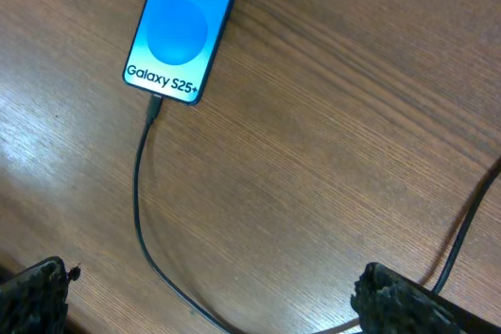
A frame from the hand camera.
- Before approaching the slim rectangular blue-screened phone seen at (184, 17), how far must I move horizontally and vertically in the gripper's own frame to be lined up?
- To line the gripper up with the slim rectangular blue-screened phone seen at (184, 17) in its own frame, it should move 2.9cm to the left and 7.6cm up.
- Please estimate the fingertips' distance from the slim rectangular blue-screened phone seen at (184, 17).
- The slim rectangular blue-screened phone seen at (184, 17) is 23.4cm away.
